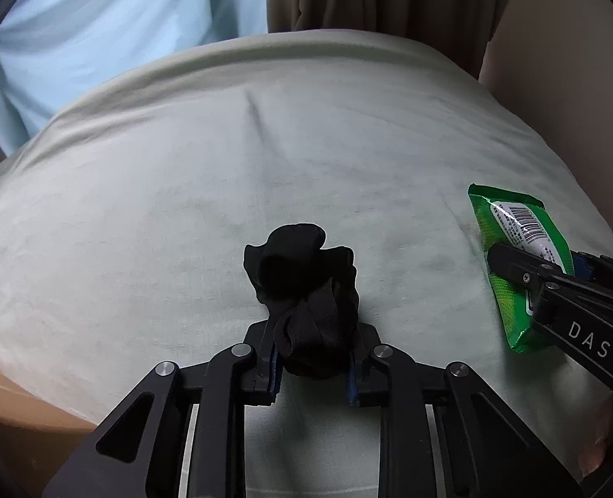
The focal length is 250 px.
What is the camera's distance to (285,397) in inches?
3.24

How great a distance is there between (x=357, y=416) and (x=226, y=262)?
86mm

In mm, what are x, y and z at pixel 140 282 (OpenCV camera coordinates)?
(-82, 17, 104)

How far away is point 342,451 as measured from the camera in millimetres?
68

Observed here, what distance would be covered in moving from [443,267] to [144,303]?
14.4 centimetres

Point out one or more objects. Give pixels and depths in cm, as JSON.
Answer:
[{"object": "pale green bedsheet", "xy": [271, 160], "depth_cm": 15.3}, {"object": "bunched black sock", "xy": [304, 292], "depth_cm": 8.9}, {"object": "packet", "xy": [501, 224], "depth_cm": 10.1}]

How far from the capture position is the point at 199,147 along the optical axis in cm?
16.4

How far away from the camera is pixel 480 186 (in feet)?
0.380

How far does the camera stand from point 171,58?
0.248m

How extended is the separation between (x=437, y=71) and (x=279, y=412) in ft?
1.454

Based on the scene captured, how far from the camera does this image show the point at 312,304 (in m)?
0.084

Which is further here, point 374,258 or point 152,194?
point 152,194

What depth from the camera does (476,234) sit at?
0.398 feet

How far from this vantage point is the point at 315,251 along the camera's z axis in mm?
87

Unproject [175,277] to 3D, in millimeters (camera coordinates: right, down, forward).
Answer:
(-62, 13, 107)

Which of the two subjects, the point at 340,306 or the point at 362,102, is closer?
the point at 340,306

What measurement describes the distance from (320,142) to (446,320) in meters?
0.137

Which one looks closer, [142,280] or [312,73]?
[142,280]
